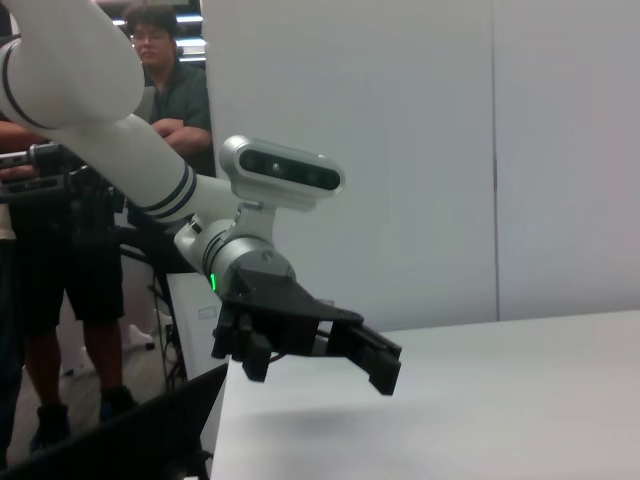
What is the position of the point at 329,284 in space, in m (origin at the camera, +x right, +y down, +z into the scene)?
(0.005, 0.061, 0.881)

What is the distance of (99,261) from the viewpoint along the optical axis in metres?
2.425

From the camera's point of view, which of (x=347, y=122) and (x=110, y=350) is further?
(x=110, y=350)

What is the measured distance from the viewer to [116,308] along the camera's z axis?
2514 mm

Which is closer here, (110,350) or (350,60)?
(350,60)

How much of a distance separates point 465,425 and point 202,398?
30.1 cm

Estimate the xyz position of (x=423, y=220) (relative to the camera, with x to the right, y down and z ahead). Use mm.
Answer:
(144, -33, 895)

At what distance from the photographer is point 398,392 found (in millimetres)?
598

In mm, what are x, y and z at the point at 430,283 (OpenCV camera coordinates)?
(157, 61, 909)

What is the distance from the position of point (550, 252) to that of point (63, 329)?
2535 millimetres

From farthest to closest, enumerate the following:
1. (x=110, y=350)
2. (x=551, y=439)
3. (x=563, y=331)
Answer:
(x=110, y=350)
(x=563, y=331)
(x=551, y=439)

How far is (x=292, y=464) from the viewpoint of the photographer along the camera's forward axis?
46.5 cm

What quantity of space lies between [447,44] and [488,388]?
19.42 inches

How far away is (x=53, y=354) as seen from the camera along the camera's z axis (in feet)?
8.216

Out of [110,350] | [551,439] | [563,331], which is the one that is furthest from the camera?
[110,350]

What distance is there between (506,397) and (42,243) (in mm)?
2085

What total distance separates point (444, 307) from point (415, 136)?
10.18 inches

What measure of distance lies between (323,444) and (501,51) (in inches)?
24.55

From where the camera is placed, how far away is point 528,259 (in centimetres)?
90.6

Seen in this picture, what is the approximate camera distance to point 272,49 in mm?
824

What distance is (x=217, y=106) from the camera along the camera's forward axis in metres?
0.827

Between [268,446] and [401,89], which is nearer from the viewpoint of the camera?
[268,446]

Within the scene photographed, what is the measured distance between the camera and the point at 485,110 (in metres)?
0.876
